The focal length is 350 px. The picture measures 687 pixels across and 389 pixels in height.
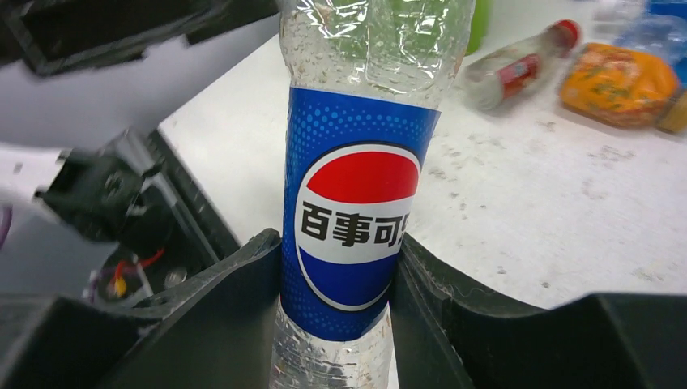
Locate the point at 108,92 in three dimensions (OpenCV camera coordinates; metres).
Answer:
(-0.403, -0.175, 0.601)

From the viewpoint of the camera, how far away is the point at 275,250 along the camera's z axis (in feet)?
0.40

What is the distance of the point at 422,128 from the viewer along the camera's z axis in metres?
0.10

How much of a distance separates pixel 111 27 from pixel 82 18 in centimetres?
1.1

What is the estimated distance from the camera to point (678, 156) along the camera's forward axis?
0.33 m

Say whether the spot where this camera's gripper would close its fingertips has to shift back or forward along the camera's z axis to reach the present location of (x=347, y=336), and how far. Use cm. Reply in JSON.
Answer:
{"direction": "back", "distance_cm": 3.2}

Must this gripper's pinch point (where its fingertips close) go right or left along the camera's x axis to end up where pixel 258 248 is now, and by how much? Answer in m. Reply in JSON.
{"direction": "left", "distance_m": 0.025}

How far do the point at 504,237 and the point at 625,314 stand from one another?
1.113ft

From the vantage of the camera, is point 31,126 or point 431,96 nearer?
point 431,96

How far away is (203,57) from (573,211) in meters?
0.65

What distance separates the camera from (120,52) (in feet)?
0.49

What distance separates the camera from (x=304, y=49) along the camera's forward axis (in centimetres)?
9.7

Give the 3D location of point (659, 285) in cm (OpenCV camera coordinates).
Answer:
(26.0, 7.5, 28.3)

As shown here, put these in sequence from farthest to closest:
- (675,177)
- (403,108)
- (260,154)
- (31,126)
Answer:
(31,126), (260,154), (675,177), (403,108)

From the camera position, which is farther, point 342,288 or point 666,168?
point 666,168

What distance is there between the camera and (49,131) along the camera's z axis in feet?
1.90

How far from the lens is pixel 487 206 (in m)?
0.36

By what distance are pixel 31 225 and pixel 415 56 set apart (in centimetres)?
75.0

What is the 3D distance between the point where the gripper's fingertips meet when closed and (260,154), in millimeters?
390

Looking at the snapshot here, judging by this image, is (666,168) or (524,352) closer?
(524,352)

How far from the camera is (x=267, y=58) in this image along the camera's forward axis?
0.65 meters

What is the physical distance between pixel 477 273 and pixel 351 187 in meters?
0.28

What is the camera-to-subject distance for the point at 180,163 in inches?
22.16

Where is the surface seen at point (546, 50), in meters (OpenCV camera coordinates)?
(0.238, -0.166, 0.403)

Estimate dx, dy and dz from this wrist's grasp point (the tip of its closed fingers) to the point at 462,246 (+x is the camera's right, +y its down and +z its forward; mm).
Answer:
(125, 34, 201)

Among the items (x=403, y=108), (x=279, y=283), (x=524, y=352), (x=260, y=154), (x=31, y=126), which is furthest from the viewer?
(x=31, y=126)

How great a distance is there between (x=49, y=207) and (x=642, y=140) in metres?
0.60
